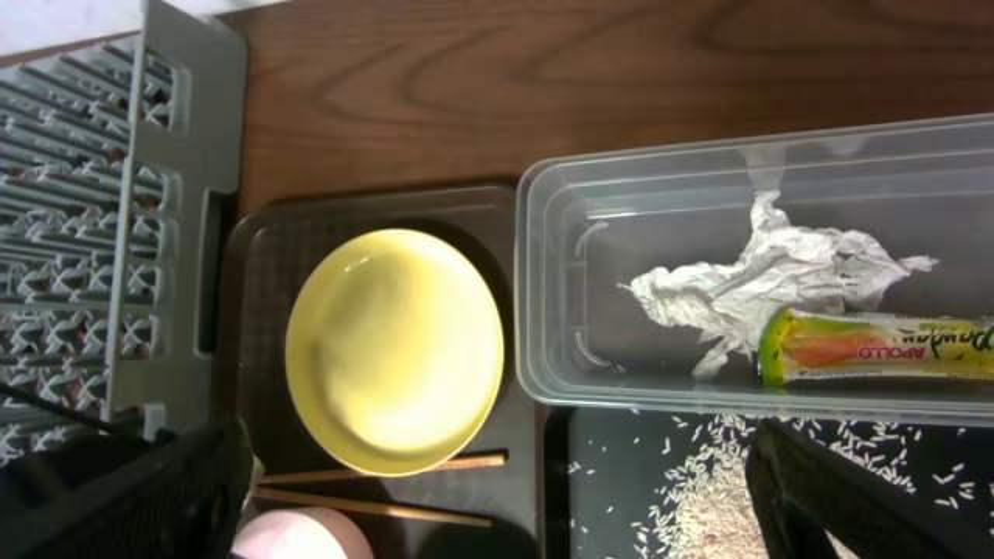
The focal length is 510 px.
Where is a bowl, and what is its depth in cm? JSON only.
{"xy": [395, 336], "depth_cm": 40.3}
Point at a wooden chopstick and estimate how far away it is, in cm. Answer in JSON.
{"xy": [398, 511], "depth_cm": 38.4}
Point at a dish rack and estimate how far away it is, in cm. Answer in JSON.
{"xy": [95, 272], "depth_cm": 49.2}
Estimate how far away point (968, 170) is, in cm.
27.2
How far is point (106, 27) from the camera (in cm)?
53.8
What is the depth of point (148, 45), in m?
0.401
